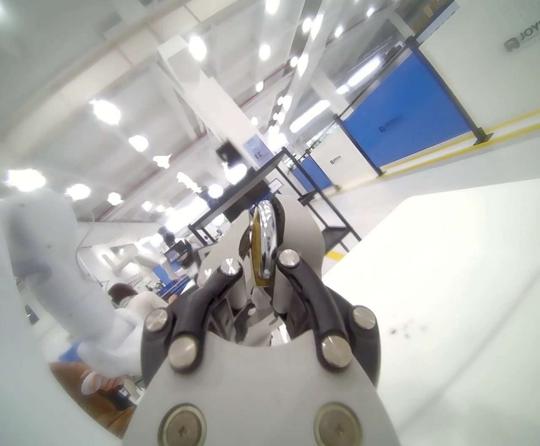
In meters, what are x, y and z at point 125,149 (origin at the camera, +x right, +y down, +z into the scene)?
(-2.718, -1.242, 3.788)

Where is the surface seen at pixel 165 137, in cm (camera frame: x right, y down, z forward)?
(-216.6, -163.7, 427.1)

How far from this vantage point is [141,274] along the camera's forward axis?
520.8 cm

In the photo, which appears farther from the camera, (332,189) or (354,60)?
(354,60)

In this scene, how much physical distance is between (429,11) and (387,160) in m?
3.738

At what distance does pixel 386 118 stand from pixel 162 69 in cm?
330.4

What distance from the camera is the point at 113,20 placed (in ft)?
6.948

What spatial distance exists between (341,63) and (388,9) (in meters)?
1.417

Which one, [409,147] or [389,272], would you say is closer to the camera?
[389,272]

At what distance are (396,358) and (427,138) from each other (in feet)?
9.184

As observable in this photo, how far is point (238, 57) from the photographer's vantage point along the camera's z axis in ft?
11.945

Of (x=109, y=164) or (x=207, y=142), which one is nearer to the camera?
(x=109, y=164)

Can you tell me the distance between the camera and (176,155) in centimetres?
499.6

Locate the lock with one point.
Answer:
[255, 257]

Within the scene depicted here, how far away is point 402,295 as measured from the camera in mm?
368

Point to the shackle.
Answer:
(267, 230)

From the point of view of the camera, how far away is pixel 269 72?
14.771 feet

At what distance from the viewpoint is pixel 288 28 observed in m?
3.719

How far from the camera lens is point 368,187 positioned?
3.263 meters
